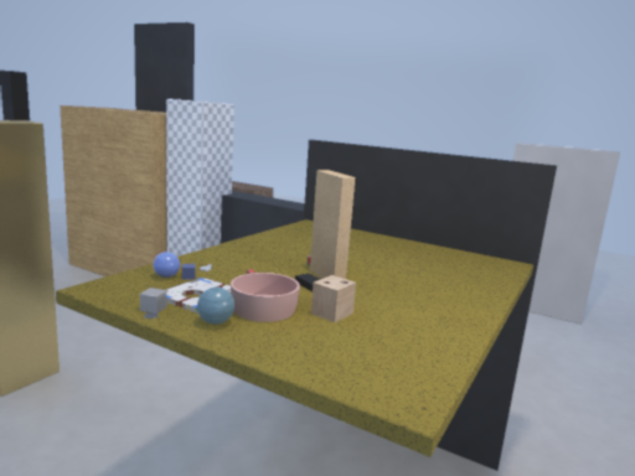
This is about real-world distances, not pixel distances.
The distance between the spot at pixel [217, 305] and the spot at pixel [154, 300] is 137 millimeters.
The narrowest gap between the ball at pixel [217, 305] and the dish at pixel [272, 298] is 12 millimeters.
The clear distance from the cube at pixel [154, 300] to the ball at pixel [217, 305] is 81 millimeters.
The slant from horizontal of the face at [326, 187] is 90 deg.
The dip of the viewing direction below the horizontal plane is 14 deg.
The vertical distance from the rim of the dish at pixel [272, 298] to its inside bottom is 45 millimeters.
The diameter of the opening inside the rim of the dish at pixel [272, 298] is 125 millimeters.
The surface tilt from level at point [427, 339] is 0 deg.
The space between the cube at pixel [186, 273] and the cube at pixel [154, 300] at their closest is 152 millimeters.
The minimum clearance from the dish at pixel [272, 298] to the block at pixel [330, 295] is 26 millimeters.
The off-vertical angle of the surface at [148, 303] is 0 deg.
